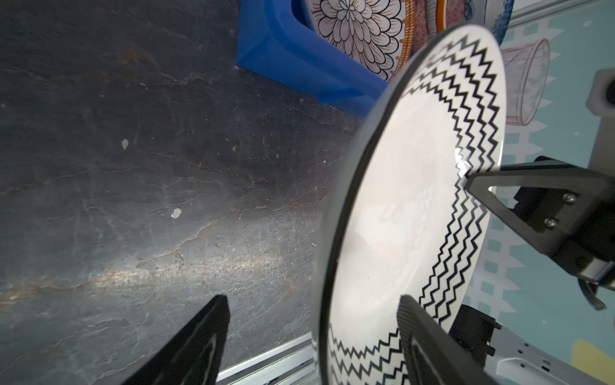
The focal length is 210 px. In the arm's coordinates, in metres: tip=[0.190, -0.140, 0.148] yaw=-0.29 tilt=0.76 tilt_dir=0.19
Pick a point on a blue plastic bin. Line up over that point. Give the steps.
Blue plastic bin: pixel (308, 62)
Going straight down, the gripper lands at: (211, 227)
Error right in the picture ≈ 0.043 m
Error up in the picture ≈ 0.120 m
Picture right, in the arm's axes = (cos(yaw), sin(yaw)) = (cos(-0.29), sin(-0.29)) = (0.958, -0.286)
Picture up, in the arm's axes = (-sin(yaw), cos(yaw)) = (0.286, 0.958)
Move = error right * picture right + error up * picture up = 0.043 * (0.958, -0.286) + 0.120 * (0.286, 0.958) = (0.076, 0.103) m
New position = tip + move = (0.190, -0.140) + (0.076, 0.103) = (0.266, -0.037) m
Length of the move = sqrt(0.076^2 + 0.103^2) = 0.128 m
Already lined up (within 0.02 m)? 0.128 >= 0.02, so no
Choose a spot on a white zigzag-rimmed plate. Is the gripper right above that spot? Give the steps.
White zigzag-rimmed plate: pixel (404, 223)
Going straight down, the gripper lands at: (211, 227)
Error right in the picture ≈ 0.091 m
Error up in the picture ≈ 0.018 m
Picture right, in the arm's axes = (cos(yaw), sin(yaw)) = (cos(-0.29), sin(-0.29)) = (0.958, -0.286)
Picture up, in the arm's axes = (-sin(yaw), cos(yaw)) = (0.286, 0.958)
Move = error right * picture right + error up * picture up = 0.091 * (0.958, -0.286) + 0.018 * (0.286, 0.958) = (0.092, -0.009) m
New position = tip + move = (0.190, -0.140) + (0.092, -0.009) = (0.282, -0.149) m
Length of the move = sqrt(0.092^2 + (-0.009)^2) = 0.092 m
Lined up (within 0.02 m)? 0.092 >= 0.02, so no
